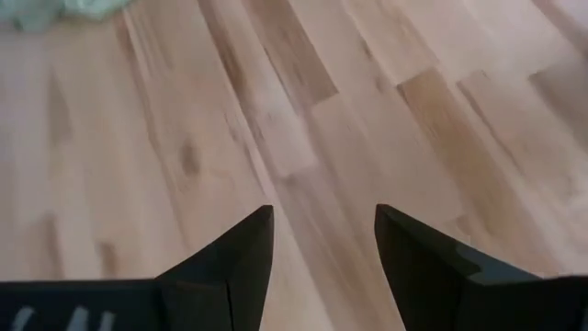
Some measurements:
The scene depth at the spot at pixel (483,76) is two hundred forty-three millimetres.
Along the camera's viewing axis, the spot at pixel (166,154) is two hundred eighty-eight millimetres out.
The direct distance between the spot at pixel (435,203) and the spot at pixel (143,79) works out to three hundred ten millimetres.
In camera coordinates, the spot at pixel (435,203) has a depth of two hundred twenty-eight millimetres.
Depth-wise, of the spot at pixel (402,127) and the spot at pixel (18,104), the nearer is the spot at pixel (402,127).
The camera sees the spot at pixel (143,79) at a depth of three hundred seventeen millimetres.
distance from the spot at pixel (18,104) to the spot at pixel (166,154) is roughly two hundred eighteen millimetres
